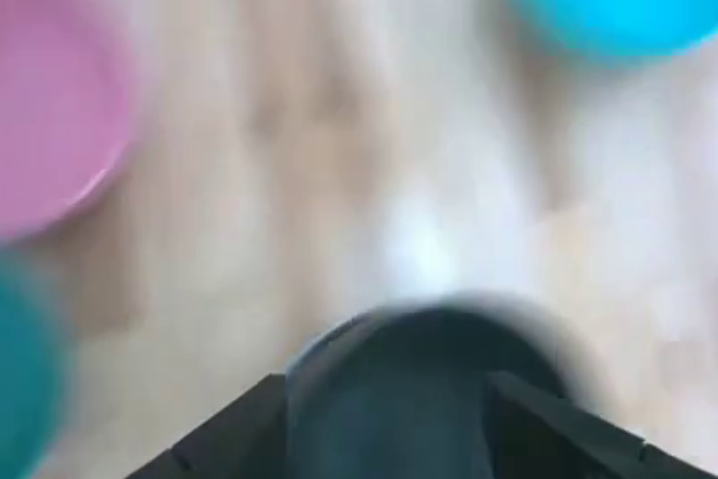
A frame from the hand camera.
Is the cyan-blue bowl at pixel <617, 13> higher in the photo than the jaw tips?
yes

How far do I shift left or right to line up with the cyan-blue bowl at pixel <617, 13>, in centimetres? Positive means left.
-18.0

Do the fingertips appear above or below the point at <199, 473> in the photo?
above

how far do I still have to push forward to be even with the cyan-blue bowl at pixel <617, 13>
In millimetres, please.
329

